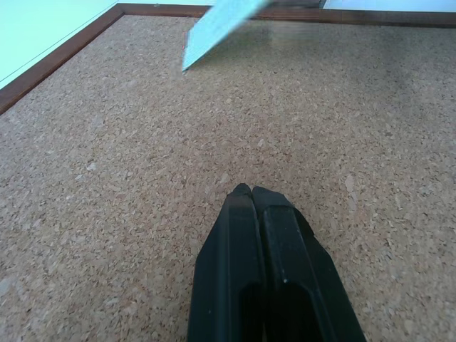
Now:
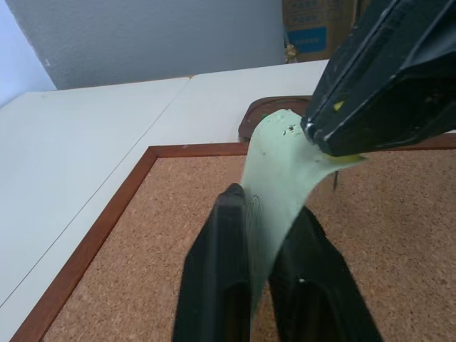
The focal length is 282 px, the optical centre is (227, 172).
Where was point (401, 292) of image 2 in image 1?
[341, 138]
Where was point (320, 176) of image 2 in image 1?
moved
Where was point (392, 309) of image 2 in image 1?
[326, 151]
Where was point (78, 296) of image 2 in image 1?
[6, 119]
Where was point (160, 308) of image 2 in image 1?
[86, 133]
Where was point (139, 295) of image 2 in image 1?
[68, 121]
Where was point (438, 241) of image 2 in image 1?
[398, 102]
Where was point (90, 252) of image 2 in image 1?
[28, 84]
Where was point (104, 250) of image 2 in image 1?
[44, 85]
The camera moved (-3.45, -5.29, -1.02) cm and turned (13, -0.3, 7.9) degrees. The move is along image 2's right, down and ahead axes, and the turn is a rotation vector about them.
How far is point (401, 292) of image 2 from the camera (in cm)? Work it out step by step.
Same point in image 1: (341, 138)
Lens distortion: small
Without the rotation = (341, 138) rotated by (-13, 0.3, -7.9) degrees = (341, 187)
Shift in y = 187 - 292 = -105 px
Pixels from centre = 187 - 172 = 15 px
Depth = (focal length * move down - pixels from centre * move ahead) / shift = (282 * (-5.29) - 15 * (-1.02)) / (-105) = (-1491.78 - (-15.3)) / (-105) = -1476.48 / (-105) = 14.1 cm
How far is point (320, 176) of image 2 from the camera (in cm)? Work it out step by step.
Same point in image 1: it moved, so can't triangulate
Depth ≈ 7.0 cm
